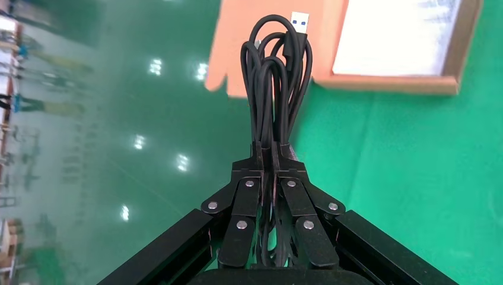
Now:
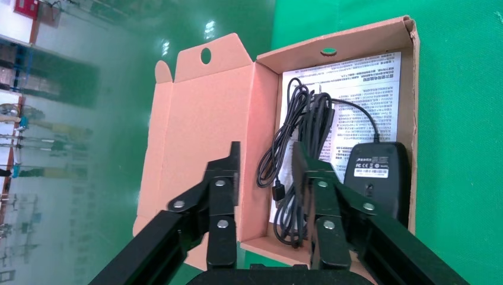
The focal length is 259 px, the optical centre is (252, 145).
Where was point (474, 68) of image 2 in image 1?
out of view
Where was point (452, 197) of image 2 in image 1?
out of view
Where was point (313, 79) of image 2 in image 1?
out of view
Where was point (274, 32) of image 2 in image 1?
out of view
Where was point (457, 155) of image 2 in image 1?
out of view
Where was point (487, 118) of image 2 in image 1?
out of view
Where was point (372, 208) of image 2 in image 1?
on the gripper
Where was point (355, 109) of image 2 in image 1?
out of view
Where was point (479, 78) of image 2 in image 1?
out of view
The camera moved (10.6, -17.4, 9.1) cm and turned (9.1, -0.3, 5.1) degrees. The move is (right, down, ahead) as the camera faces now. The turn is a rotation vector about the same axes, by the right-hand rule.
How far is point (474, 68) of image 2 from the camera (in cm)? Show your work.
In image 1: out of view, so can't triangulate
Depth ≈ 21.8 cm
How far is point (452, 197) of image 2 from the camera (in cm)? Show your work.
In image 1: out of view, so can't triangulate
Depth ≈ 21.8 cm
